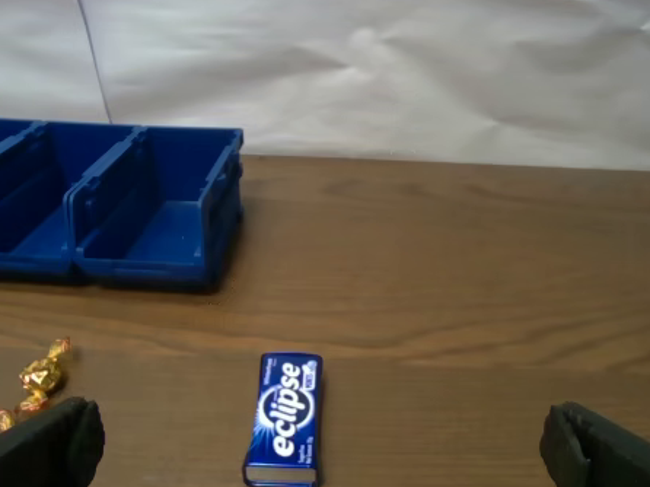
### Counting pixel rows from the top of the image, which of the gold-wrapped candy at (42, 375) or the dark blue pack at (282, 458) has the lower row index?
the gold-wrapped candy

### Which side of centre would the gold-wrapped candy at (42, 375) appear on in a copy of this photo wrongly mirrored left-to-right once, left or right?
right

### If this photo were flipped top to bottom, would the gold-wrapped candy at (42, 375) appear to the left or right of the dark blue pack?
left

